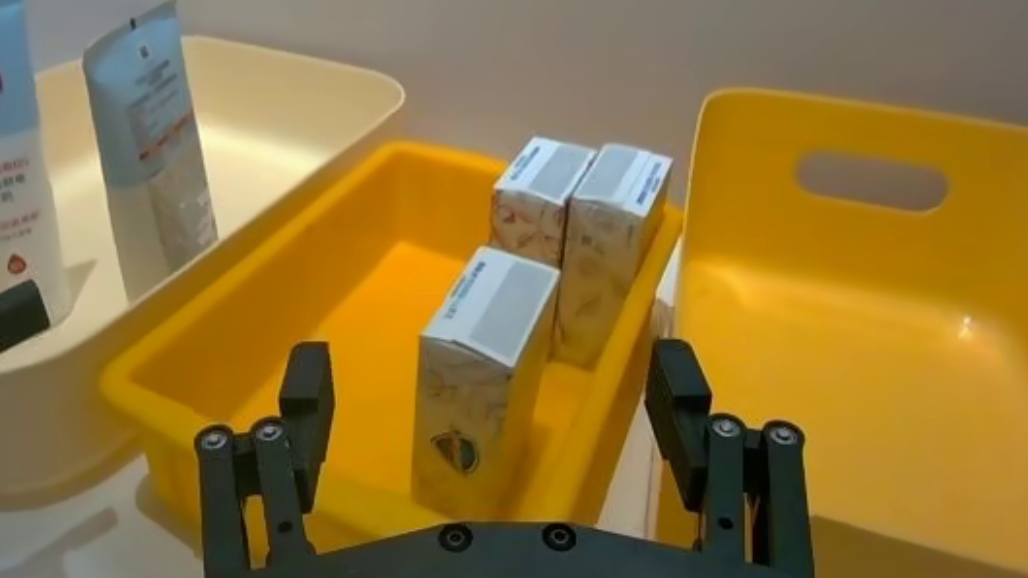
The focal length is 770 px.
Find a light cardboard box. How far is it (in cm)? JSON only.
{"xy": [617, 208], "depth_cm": 34.0}
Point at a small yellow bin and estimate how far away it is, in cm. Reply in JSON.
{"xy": [361, 266], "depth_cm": 44.9}
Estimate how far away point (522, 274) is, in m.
0.295
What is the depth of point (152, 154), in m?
0.332
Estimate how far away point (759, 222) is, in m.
0.456
